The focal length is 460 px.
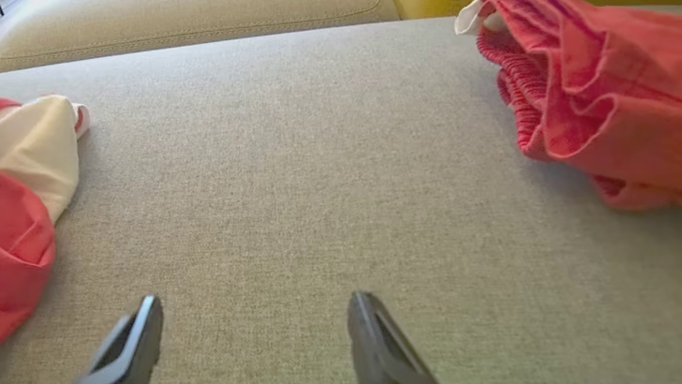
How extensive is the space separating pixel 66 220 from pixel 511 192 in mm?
193

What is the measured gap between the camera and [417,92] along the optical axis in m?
0.282

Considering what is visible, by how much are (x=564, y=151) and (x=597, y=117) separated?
0.047 feet

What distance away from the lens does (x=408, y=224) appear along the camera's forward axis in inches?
7.58

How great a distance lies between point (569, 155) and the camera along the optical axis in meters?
0.181

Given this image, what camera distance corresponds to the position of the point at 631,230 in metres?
0.192

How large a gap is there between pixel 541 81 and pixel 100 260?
0.198 metres

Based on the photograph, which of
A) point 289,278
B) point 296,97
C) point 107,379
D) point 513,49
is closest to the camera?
point 107,379

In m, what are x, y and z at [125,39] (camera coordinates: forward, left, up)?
(0.566, 0.266, 0.191)

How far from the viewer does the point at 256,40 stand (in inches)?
15.37

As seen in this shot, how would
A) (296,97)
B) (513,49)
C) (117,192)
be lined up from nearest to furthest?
(117,192), (513,49), (296,97)

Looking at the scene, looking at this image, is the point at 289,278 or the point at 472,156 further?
the point at 472,156

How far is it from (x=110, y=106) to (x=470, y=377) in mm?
256

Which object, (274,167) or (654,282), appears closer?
(654,282)

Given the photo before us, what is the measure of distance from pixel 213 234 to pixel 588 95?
0.143m

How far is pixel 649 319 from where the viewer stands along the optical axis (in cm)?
16.2

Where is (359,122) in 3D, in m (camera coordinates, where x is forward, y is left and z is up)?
(0.254, -0.008, 0.035)

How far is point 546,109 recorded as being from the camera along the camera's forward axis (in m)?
0.195

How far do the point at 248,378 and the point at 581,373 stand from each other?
100 millimetres

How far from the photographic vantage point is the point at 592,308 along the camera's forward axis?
164mm

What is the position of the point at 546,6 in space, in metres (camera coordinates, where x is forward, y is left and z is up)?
(0.209, -0.078, 0.071)

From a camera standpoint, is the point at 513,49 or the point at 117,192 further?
the point at 513,49

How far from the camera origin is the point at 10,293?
144 mm
